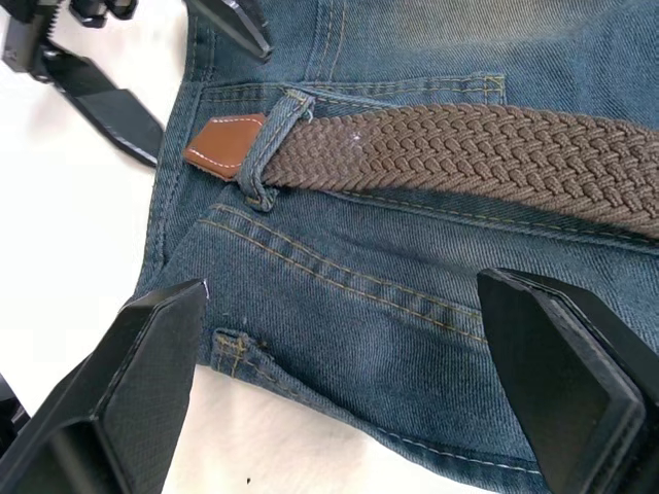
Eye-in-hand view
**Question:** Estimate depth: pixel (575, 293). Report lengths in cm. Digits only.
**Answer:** 7.3

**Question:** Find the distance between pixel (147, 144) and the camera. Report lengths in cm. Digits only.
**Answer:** 19.6

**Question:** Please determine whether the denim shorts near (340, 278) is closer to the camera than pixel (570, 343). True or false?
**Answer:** False.

